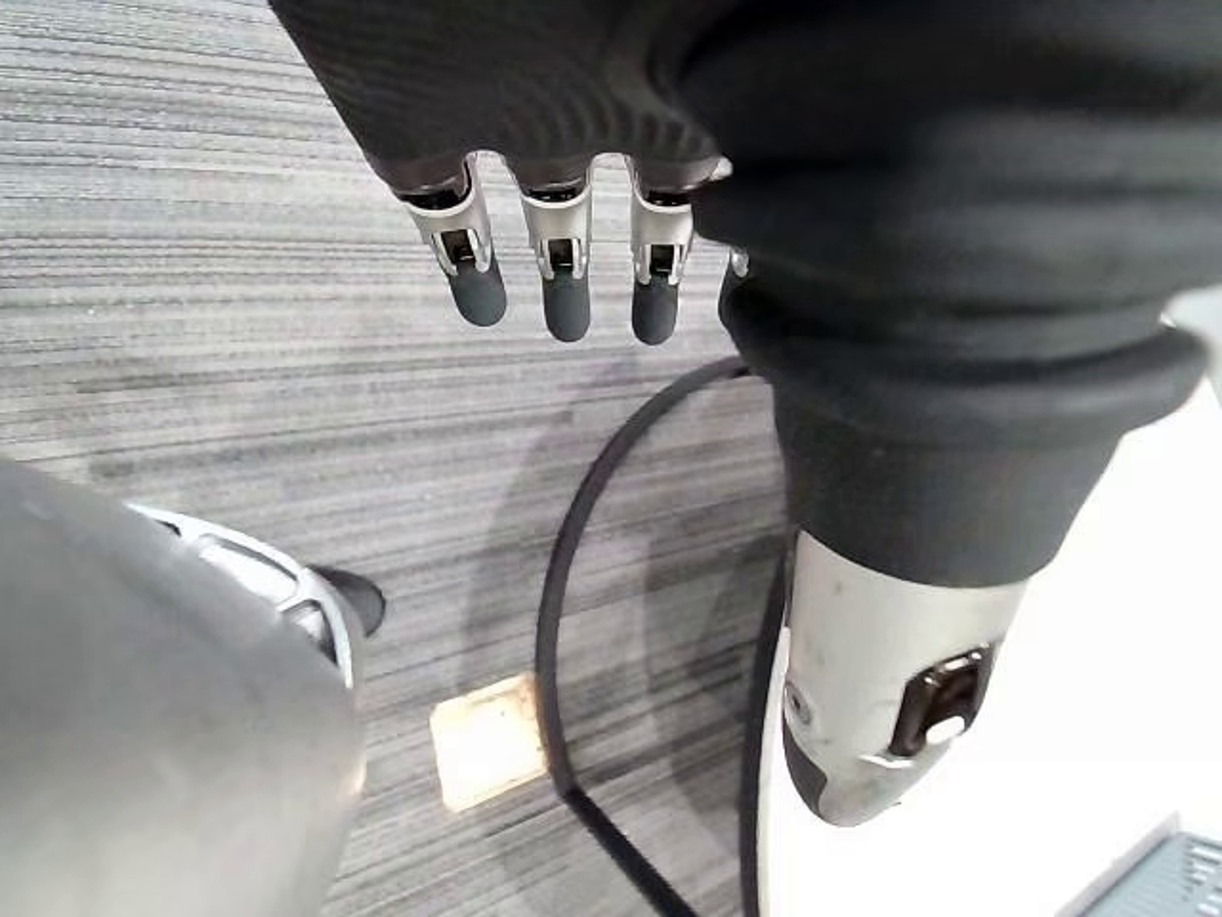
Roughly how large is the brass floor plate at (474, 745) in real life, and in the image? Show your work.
True size ≈ 9.9 cm
Edges: (436, 752), (540, 734)
Size in the image = √((540 - 436)² + (752 - 734)²) = 106 px
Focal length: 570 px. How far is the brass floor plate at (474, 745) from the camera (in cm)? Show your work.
Depth = focal length × true size / size in the image = 570 × 9.9 / 106 = 53.2 cm
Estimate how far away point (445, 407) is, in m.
0.547
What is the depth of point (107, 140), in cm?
44.4
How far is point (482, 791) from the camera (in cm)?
56.2
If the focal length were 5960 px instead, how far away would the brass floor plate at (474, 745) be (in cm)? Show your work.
Depth = focal length × true size / size in the image = 5960 × 9.9 / 106 = 556.6 cm
